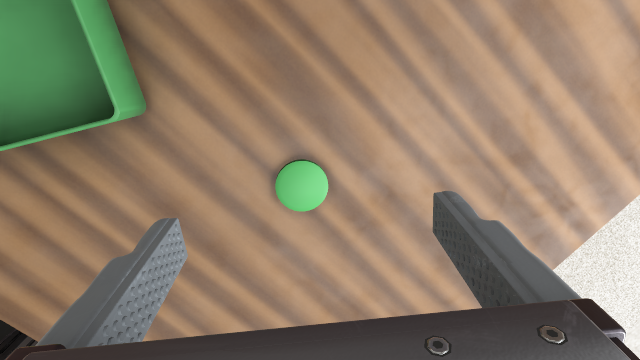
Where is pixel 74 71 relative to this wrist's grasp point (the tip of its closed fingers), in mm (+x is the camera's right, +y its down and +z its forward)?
(-175, -100, 107)

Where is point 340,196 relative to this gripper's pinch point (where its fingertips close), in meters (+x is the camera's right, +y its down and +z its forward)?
(0.023, -0.006, 0.153)

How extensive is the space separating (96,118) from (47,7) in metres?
0.08

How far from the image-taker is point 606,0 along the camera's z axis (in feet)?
0.94

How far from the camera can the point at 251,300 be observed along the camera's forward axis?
1.107 ft

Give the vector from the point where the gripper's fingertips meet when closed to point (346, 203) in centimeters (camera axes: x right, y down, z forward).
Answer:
(2.8, 0.1, 15.6)

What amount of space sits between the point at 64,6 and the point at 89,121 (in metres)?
0.08

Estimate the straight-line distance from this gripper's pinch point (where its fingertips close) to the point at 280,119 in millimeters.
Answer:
151

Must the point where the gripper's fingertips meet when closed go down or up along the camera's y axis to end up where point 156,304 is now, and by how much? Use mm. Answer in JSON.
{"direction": "down", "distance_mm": 24}

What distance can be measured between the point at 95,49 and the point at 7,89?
103 millimetres

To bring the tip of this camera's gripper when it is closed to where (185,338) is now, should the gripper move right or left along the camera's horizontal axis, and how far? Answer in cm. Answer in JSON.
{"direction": "left", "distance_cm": 2.2}

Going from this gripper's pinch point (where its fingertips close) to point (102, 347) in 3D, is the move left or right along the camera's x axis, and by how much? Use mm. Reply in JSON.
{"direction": "left", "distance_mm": 38}

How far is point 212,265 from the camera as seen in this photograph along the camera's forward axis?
32.5 cm

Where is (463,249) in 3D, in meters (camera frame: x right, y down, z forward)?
(0.050, 0.024, 0.129)

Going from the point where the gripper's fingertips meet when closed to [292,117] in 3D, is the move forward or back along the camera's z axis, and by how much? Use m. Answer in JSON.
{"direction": "forward", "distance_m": 0.132}

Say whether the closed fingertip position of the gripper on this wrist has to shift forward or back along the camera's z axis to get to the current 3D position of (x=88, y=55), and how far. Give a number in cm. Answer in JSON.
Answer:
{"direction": "forward", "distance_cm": 10.5}

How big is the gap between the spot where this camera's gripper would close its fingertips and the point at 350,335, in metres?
0.09

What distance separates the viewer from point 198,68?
0.916 ft

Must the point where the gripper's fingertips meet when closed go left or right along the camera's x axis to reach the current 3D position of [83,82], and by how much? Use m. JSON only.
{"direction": "left", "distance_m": 0.170}

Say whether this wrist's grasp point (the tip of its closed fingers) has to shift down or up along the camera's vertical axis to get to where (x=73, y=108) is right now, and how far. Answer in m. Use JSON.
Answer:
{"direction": "up", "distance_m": 0.074}
